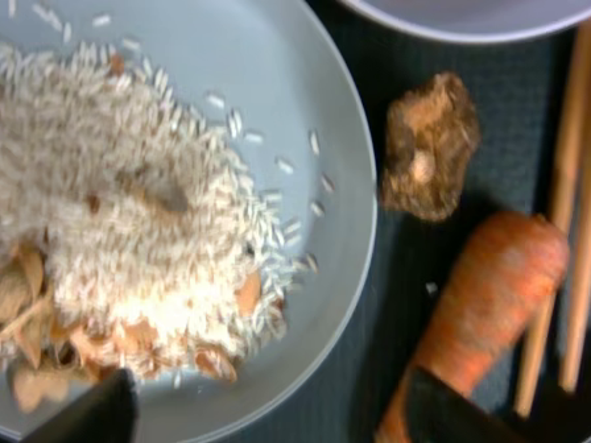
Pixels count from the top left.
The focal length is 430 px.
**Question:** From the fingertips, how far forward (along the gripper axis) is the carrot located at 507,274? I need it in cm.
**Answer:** Something like 4.7 cm.

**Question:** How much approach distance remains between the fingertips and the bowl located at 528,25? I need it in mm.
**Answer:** Close to 44 mm.

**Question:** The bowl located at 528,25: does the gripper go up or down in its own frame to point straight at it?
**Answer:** Move the gripper up.

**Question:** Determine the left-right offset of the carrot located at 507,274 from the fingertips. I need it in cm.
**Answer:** Something like 7.6 cm right.

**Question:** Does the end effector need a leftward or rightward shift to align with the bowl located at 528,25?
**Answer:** Hmm, right.

